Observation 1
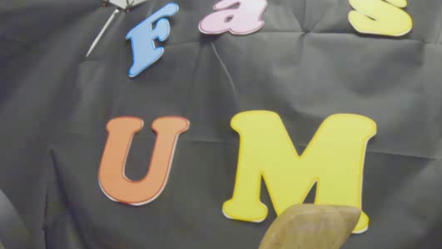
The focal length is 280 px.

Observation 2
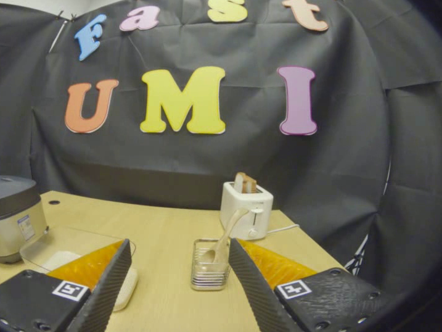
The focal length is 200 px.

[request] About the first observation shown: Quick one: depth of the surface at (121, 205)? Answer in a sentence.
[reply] The estimated depth of the surface at (121, 205) from the camera is 810 millimetres.
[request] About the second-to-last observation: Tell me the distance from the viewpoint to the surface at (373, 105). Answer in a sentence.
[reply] The camera is separated from the surface at (373, 105) by 611 millimetres.
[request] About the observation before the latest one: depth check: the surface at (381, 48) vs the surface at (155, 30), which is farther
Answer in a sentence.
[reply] Measured from the camera, the farther of the surface at (381, 48) and the surface at (155, 30) is the surface at (155, 30).
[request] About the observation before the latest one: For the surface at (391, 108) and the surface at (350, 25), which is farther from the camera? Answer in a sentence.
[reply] Between the surface at (350, 25) and the surface at (391, 108), the one that lies farther from the camera is the surface at (350, 25).
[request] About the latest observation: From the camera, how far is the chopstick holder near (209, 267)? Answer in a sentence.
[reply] The z-distance from the camera to the chopstick holder near (209, 267) is 340 millimetres.
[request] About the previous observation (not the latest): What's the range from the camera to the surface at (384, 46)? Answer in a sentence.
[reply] The surface at (384, 46) lies at roughly 656 millimetres from the camera.
